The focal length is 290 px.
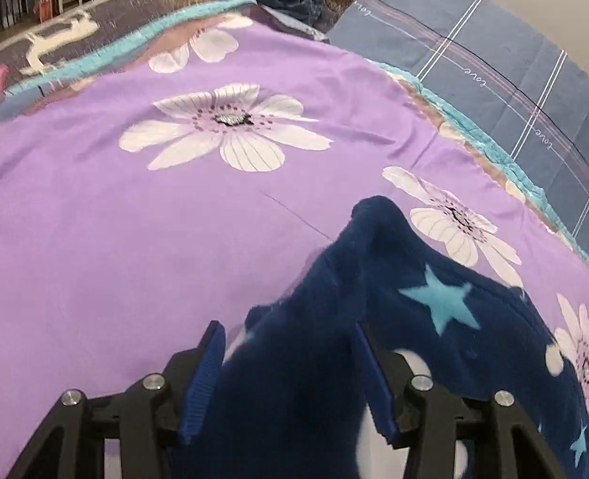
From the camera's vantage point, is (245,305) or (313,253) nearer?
(245,305)

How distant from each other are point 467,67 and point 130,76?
77.7 cm

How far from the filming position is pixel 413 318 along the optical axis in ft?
0.542

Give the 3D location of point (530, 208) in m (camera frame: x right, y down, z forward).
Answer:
(0.533, -0.076, 0.506)

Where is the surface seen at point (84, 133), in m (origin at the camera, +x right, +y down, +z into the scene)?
(-0.259, -0.137, 0.282)

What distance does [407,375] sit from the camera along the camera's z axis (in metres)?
0.078

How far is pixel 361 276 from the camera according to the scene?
0.174 m

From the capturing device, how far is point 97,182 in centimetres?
24.3

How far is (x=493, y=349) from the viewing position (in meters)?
0.155

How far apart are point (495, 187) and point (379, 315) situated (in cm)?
53.7

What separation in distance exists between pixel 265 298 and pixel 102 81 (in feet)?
1.355

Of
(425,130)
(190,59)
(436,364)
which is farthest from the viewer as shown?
(425,130)

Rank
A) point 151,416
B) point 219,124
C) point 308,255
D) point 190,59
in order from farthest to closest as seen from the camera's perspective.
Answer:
1. point 190,59
2. point 219,124
3. point 308,255
4. point 151,416

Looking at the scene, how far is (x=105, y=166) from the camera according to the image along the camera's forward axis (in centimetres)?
26.1

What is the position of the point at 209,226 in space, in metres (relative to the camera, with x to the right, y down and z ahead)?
(-0.067, -0.011, 0.227)

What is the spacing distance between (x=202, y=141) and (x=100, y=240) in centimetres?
15.8

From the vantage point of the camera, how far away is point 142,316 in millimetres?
173

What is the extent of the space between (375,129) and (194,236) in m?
0.371

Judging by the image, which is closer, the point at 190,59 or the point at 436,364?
the point at 436,364

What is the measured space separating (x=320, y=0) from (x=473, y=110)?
590mm

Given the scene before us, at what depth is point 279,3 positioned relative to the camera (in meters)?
0.678

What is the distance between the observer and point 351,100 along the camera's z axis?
0.465 metres
